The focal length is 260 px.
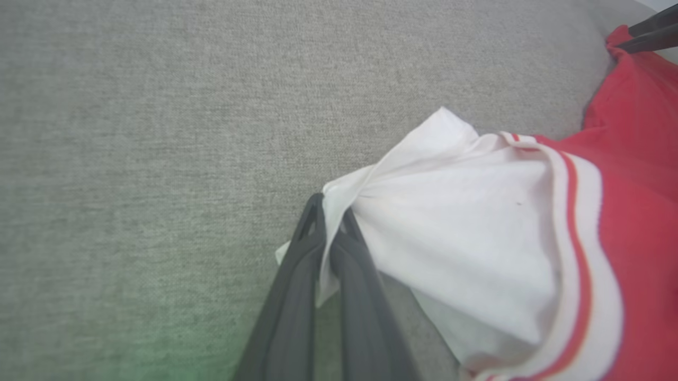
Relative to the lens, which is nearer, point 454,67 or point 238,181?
point 238,181

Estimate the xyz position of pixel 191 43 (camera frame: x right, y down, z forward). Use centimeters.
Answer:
(-7.2, -6.7, 12.3)

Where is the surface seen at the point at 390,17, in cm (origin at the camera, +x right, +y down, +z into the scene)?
(3.1, -10.4, 16.2)

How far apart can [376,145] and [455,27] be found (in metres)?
0.118

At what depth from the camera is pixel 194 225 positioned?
0.307 feet

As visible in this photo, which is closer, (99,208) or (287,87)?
(99,208)

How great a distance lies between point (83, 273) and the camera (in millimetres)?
81

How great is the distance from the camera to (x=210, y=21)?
0.131 meters

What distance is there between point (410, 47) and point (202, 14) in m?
0.116

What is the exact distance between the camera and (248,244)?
0.314ft

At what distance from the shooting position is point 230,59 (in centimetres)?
12.4

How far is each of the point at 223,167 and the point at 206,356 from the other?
2.62 inches

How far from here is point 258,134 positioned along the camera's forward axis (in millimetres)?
112

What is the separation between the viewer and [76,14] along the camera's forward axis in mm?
117

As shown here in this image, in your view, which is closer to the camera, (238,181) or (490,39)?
(238,181)

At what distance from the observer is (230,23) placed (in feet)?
0.438

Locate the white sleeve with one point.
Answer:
(450, 222)
